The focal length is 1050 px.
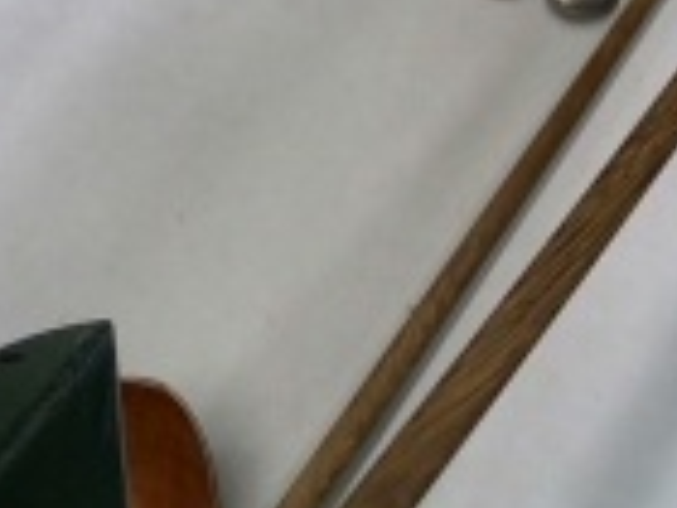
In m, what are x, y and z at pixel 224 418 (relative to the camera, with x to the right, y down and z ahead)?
(-0.022, 0.033, 0.208)

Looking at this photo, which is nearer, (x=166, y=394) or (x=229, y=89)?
(x=166, y=394)

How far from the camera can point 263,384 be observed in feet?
0.691

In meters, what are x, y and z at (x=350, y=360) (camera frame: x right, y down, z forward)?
(0.003, 0.022, 0.212)

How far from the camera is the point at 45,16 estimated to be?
0.828 feet

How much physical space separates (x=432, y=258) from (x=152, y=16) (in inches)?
3.53

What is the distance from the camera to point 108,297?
0.220 meters

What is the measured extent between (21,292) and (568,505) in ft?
0.389

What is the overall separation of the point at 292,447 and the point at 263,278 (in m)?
0.037

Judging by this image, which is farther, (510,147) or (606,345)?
(510,147)

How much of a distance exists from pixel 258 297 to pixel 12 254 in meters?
0.053

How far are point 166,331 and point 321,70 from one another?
0.071 meters

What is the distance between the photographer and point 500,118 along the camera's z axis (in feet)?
0.773

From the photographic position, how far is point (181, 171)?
233 mm

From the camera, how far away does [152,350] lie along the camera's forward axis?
21.5 cm

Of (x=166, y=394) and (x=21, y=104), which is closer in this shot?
(x=166, y=394)

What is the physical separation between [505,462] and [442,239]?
0.163ft

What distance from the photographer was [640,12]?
24.5 cm

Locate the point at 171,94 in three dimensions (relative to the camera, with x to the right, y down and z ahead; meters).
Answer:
(-0.037, -0.036, 0.242)

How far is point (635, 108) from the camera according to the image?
0.774 feet

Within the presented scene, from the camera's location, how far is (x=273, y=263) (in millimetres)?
222
